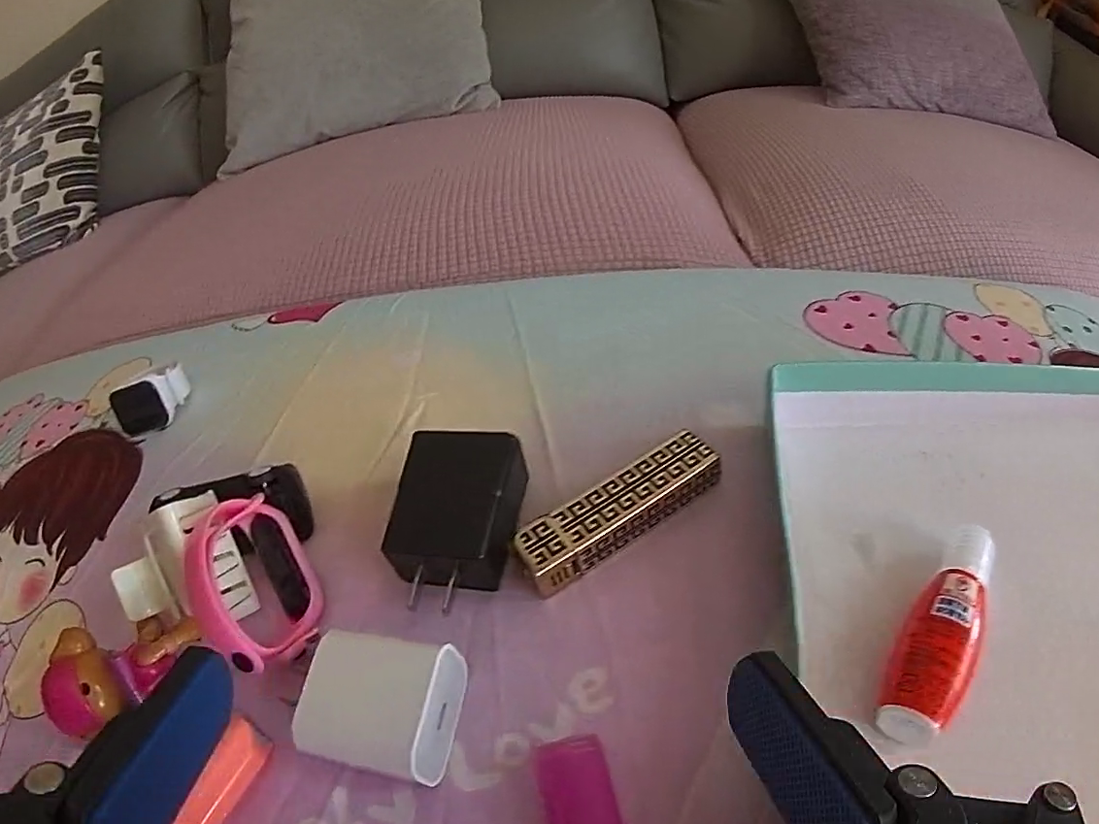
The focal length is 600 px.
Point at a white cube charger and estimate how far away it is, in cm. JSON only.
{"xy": [380, 706], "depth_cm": 15.9}
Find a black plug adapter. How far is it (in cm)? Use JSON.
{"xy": [453, 516], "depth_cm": 20.0}
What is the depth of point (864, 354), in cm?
23.3
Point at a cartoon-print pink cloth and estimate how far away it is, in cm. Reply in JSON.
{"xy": [484, 774], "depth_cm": 16.2}
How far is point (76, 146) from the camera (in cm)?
77.8
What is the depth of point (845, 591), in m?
0.166
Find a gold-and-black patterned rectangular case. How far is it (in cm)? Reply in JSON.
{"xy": [618, 513], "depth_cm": 19.7}
